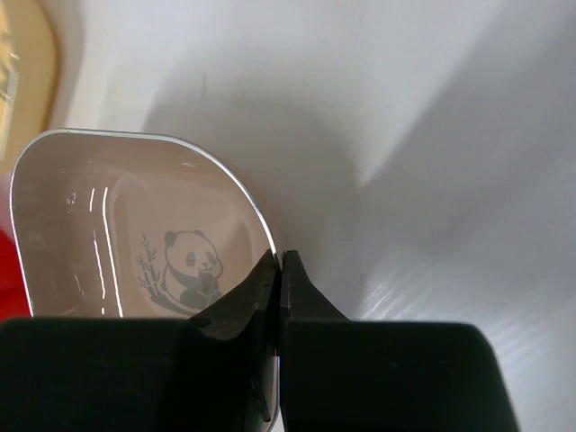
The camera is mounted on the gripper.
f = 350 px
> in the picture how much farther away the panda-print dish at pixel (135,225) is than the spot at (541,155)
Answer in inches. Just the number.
2.4
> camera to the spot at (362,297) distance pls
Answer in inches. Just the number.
6.7
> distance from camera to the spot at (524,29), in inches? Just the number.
4.9
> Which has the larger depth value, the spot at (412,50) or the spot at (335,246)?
spot at (335,246)
